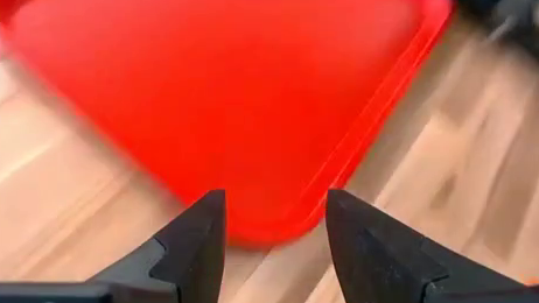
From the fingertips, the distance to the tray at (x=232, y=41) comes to 29.8 cm.
